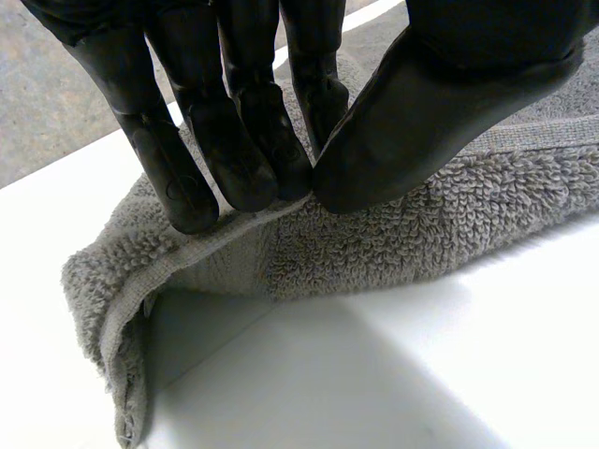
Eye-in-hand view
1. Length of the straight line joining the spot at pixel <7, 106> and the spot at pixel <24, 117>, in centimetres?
2
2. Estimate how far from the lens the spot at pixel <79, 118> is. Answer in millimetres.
534
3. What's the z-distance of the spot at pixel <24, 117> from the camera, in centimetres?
50
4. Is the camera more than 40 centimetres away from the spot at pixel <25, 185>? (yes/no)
Yes.
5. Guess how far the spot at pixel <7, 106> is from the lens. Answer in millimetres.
489
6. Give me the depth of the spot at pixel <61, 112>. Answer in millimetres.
521
